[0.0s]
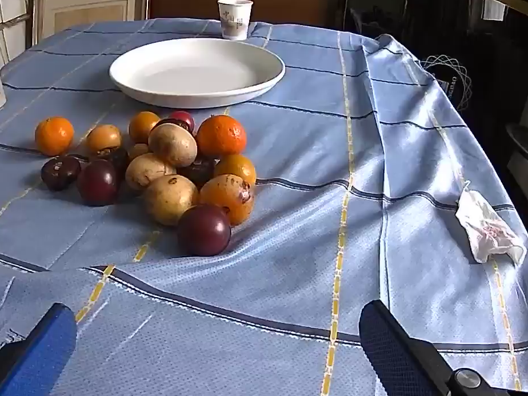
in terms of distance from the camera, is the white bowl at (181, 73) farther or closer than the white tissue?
Farther
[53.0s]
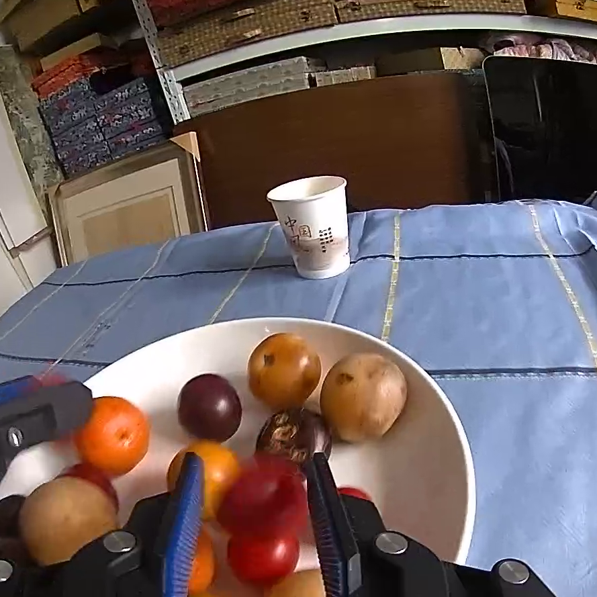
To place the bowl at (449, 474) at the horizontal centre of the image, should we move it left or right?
Left
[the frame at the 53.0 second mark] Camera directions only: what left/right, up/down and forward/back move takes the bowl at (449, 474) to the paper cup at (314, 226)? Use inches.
1.2 inches left, 6.5 inches up, 7.3 inches forward
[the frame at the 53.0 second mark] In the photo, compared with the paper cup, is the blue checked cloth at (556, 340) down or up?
Down
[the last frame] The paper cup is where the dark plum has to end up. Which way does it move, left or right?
Right
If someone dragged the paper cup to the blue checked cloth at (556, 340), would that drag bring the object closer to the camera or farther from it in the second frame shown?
Closer
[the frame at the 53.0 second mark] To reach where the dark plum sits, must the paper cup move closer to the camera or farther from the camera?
Closer
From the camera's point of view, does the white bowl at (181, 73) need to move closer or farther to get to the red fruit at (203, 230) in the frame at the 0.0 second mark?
Closer
